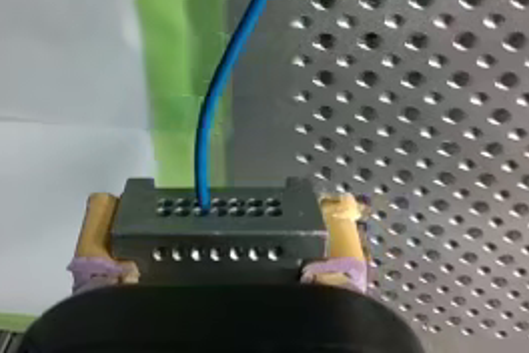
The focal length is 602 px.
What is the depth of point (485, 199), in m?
0.322
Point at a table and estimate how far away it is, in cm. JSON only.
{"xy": [488, 73], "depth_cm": 27.8}
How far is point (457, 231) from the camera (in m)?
0.337
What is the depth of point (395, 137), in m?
0.308
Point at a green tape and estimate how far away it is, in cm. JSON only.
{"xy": [173, 23], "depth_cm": 29.1}
